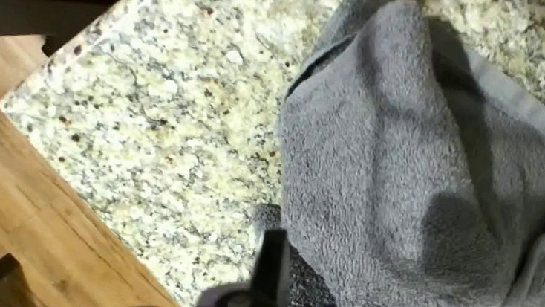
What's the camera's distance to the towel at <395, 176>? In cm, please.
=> approximately 30.1 centimetres
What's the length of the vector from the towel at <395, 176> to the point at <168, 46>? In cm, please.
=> approximately 23.0 centimetres
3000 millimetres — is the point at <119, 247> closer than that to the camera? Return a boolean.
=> true
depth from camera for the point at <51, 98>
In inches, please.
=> approximately 18.2 inches
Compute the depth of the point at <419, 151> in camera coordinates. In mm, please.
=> approximately 301 millimetres
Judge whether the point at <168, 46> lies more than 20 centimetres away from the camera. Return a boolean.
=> true
